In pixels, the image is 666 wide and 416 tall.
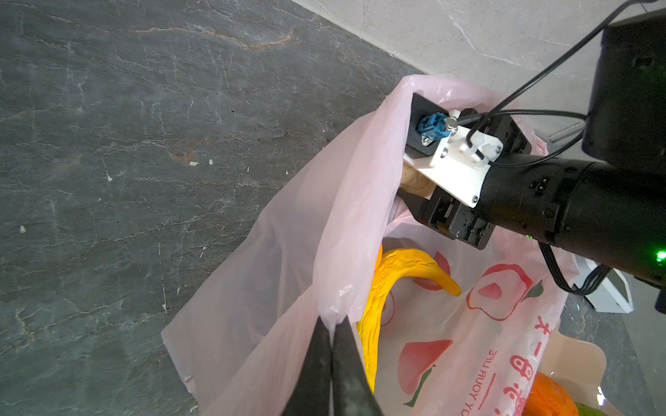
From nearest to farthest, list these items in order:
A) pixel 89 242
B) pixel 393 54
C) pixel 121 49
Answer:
1. pixel 89 242
2. pixel 121 49
3. pixel 393 54

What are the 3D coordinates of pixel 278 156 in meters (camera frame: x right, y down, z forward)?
(-0.058, -0.043, 0.253)

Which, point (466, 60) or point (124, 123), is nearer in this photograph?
point (124, 123)

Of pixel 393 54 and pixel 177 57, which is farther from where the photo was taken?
pixel 393 54

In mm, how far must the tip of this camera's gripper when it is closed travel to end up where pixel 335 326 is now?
18

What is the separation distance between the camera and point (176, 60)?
0.235m

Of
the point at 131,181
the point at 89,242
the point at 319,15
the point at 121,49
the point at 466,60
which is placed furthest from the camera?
the point at 466,60

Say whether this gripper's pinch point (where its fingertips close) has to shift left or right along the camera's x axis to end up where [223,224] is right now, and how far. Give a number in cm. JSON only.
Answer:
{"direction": "left", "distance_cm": 9.7}

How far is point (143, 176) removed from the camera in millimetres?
193

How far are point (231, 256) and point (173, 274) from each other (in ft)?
0.141

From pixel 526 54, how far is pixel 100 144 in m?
0.656

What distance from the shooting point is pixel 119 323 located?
160mm

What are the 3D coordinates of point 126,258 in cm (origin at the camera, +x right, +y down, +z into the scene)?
(-15.3, 4.1, 17.2)

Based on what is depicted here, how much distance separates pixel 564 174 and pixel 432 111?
0.087 m

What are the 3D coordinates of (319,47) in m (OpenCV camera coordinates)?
(-0.018, -0.203, 0.336)

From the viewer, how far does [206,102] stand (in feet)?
0.773

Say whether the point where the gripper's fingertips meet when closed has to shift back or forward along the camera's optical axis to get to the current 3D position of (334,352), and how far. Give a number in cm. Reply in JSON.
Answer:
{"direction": "back", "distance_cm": 2.7}

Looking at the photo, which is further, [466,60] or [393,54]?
[466,60]

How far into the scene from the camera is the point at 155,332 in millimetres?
167

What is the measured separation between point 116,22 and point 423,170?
309 millimetres

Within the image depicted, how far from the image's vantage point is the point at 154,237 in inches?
7.23

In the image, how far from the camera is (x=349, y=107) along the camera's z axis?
325 millimetres

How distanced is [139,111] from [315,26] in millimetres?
260

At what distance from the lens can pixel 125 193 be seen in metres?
0.184

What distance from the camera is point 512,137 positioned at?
0.606 ft

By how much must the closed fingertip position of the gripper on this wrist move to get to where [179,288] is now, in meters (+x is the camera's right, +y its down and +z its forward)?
(-0.118, 0.014, 0.086)

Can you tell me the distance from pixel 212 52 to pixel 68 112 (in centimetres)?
13.7
